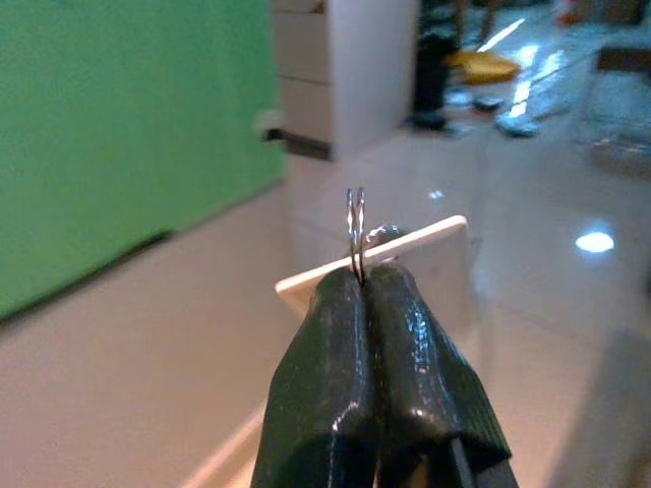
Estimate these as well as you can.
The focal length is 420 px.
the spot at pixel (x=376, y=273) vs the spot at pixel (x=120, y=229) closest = The spot at pixel (x=376, y=273)
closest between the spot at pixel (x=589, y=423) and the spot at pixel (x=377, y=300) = The spot at pixel (x=377, y=300)
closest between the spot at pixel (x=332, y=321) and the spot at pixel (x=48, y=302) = The spot at pixel (x=332, y=321)
